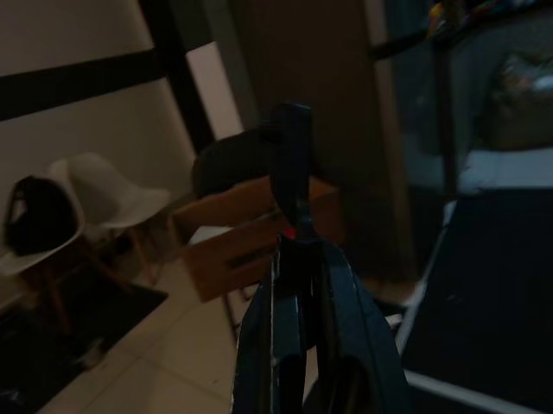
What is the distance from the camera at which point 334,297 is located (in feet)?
0.25

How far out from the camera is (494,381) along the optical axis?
2.938 feet

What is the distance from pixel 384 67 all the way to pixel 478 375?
86.0 centimetres

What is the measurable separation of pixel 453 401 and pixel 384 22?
99.4cm

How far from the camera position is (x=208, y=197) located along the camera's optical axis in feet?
3.91

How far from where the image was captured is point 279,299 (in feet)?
0.27

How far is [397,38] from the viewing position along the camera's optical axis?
1.01 m

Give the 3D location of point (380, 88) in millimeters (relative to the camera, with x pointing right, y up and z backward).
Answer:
(297, 324, -998)

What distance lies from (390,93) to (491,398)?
2.722ft

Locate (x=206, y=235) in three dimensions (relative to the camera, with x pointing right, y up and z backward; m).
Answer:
(-0.207, -0.099, -1.050)

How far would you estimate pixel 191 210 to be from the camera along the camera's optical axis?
3.634 feet

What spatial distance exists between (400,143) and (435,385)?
0.68m

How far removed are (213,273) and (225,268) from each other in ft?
0.10

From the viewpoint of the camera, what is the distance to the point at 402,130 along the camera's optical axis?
1.06 m

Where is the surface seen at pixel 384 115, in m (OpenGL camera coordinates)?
(0.316, 0.256, -1.029)

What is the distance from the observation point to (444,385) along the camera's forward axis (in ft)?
3.02

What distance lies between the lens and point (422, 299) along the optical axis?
1.20 metres
